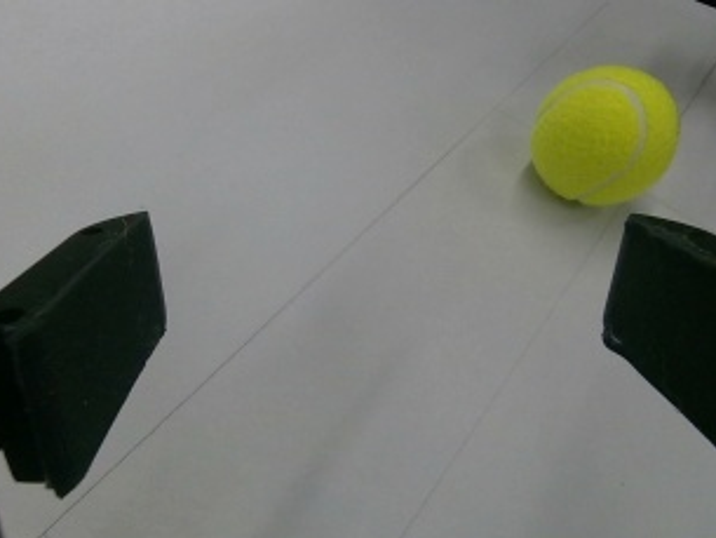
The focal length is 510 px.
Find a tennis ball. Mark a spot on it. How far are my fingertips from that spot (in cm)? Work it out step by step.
Where the fingertips would meet: at (374, 260), depth ≈ 10.8 cm
Tennis ball: at (606, 132), depth ≈ 22.5 cm
Ahead = object depth − fingertip depth = 22.5 − 10.8 = 11.7 cm
Right of the fingertips ≈ 10.8 cm
Down from the fingertips ≈ -6.2 cm
Total distance = √(ahead² + right² + down²) = √(11.7² + 10.8² + (-6.2)²) = 17.1 cm
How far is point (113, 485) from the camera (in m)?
0.17
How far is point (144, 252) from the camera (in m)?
0.09
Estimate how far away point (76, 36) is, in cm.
30.3
